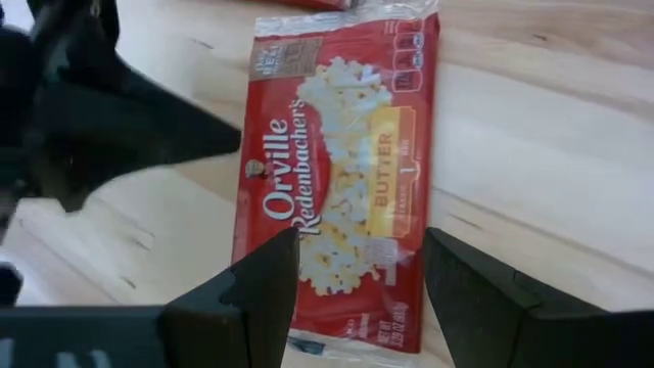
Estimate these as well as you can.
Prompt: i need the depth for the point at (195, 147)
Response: 14.1 centimetres.

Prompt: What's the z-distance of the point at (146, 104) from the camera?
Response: 12.9 centimetres.

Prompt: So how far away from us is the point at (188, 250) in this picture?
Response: 17.7 centimetres.

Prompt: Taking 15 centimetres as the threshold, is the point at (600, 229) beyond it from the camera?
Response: No.

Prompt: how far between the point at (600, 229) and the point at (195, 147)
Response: 15.4 centimetres.

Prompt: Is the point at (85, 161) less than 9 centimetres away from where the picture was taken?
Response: No.

